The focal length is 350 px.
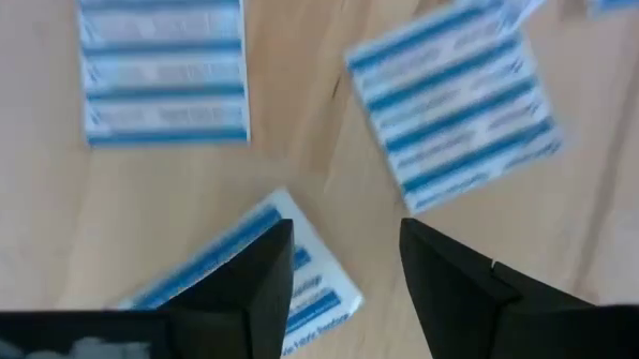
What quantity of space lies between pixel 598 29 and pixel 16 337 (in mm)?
172

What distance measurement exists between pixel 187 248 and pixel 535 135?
135 millimetres

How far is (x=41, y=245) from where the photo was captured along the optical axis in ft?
0.433

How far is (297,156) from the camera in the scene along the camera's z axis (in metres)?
0.128

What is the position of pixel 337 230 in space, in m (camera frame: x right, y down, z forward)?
(0.007, 0.019, 0.130)

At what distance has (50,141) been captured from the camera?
0.129 meters

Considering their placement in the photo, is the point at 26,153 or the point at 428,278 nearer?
the point at 428,278

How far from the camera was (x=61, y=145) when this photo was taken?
129mm

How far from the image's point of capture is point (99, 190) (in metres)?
0.130

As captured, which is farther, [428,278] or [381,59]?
[381,59]

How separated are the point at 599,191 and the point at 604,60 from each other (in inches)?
1.86

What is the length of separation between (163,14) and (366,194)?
9.8 centimetres

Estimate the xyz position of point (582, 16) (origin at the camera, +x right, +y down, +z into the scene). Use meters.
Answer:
(0.094, -0.058, 0.123)

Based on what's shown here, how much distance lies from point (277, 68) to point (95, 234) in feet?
0.303

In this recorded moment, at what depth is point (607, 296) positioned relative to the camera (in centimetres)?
12.9

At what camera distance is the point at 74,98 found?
12.8cm

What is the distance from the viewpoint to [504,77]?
0.409 ft

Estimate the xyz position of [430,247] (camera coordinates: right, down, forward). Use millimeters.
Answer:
(27, 16, 84)

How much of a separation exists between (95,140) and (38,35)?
0.043 m

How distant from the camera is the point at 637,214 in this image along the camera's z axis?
12.7cm
